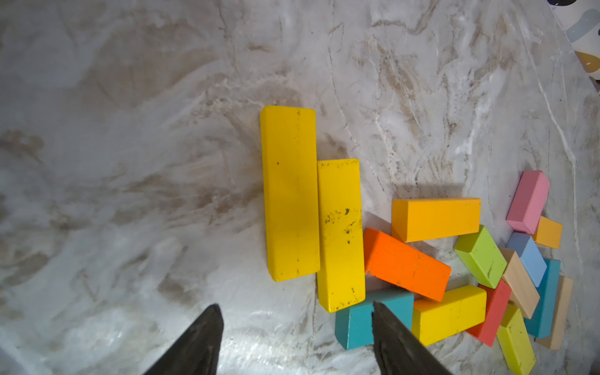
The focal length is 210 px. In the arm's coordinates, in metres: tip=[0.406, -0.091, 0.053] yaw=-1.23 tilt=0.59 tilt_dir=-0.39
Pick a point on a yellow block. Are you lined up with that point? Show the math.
Yellow block: at (288, 125)
Spot straight below the gripper: (269, 278)
Offset right in the picture ≈ 0.007 m
Offset up in the picture ≈ 0.087 m
Picture right, in the arm's axes = (cos(yaw), sin(yaw)) = (cos(-1.23), sin(-1.23)) = (0.334, -0.942)
Picture up, in the arm's axes = (-sin(yaw), cos(yaw)) = (0.942, 0.334)
Move = offset right * picture right + offset up * picture up = 0.007 * (0.334, -0.942) + 0.087 * (0.942, 0.334) = (0.084, 0.022) m
Goal = tip + move = (0.406, -0.091) + (0.084, 0.022) = (0.490, -0.069) m
Length of the move = sqrt(0.084^2 + 0.022^2) = 0.087 m
Lined up (within 0.02 m)? 0.087 >= 0.02, so no
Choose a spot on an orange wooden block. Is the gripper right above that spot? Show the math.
Orange wooden block: at (397, 263)
Spot straight below the gripper: (269, 278)
Offset right in the picture ≈ 0.093 m
Offset up in the picture ≈ 0.000 m
Picture right, in the arm's axes = (cos(yaw), sin(yaw)) = (cos(-1.23), sin(-1.23)) = (0.334, -0.942)
Picture up, in the arm's axes = (-sin(yaw), cos(yaw)) = (0.942, 0.334)
Move = offset right * picture right + offset up * picture up = 0.093 * (0.334, -0.942) + 0.000 * (0.942, 0.334) = (0.031, -0.088) m
Goal = tip + move = (0.406, -0.091) + (0.031, -0.088) = (0.437, -0.179) m
Length of the move = sqrt(0.031^2 + (-0.088)^2) = 0.093 m
Lined up (within 0.02 m)? 0.093 >= 0.02, so no
